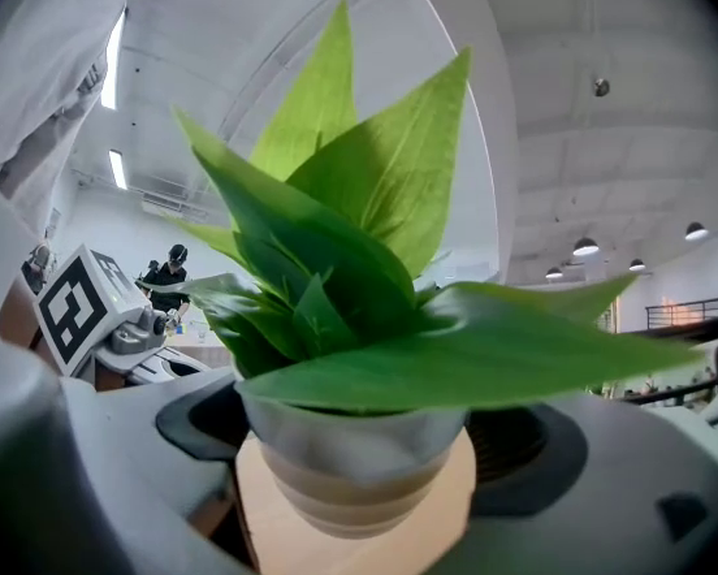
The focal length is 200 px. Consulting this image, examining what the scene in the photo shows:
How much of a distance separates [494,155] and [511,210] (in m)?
0.935

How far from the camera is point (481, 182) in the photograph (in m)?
3.205

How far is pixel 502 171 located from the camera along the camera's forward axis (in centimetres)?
112.3

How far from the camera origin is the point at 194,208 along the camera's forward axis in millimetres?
3472

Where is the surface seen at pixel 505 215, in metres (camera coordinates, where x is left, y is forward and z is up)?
(-1.594, 1.755, 0.767)

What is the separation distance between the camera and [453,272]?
16.472 ft

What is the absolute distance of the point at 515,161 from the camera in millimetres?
1000

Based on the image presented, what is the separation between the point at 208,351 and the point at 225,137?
2.936m

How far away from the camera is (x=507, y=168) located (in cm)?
108.2

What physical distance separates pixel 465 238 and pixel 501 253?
1940mm

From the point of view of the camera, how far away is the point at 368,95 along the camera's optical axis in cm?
179.6

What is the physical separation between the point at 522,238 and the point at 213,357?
6501mm

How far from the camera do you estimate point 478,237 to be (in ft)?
14.976

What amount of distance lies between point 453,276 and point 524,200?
8.416 ft

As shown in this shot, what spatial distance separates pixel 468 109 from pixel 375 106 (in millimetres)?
1252

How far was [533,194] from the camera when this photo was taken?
294.1 cm

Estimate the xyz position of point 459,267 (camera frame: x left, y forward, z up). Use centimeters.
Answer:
(-271.7, 491.9, 52.4)

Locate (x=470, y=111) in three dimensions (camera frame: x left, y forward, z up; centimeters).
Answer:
(-148.0, 180.1, 230.4)
